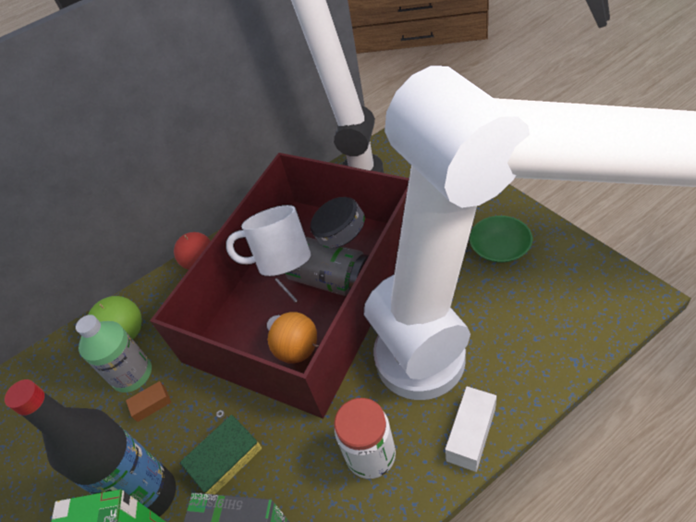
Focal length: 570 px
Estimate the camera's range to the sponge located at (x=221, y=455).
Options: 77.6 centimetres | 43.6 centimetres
77.6 centimetres
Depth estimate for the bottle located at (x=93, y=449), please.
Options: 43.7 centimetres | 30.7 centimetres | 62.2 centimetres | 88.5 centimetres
62.2 centimetres
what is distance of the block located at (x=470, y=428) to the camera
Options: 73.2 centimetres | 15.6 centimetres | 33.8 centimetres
73.2 centimetres
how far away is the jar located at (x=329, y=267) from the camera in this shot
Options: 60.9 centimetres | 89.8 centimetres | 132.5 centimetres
89.8 centimetres
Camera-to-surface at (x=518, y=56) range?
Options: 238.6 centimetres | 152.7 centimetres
238.6 centimetres
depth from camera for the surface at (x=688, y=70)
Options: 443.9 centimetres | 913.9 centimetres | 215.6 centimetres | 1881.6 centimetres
215.6 centimetres
